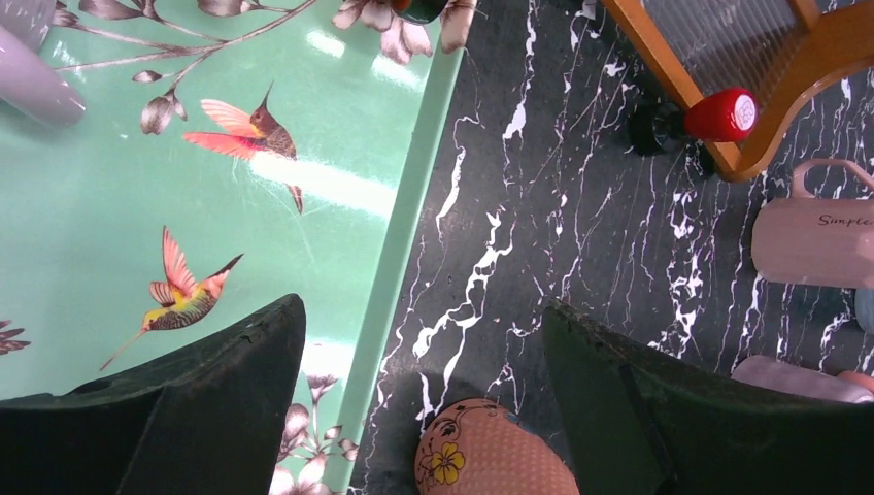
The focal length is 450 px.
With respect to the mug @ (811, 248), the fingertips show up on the left side of the frame.
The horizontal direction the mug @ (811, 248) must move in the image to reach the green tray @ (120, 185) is left.
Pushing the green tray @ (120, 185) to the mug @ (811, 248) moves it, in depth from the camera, farther
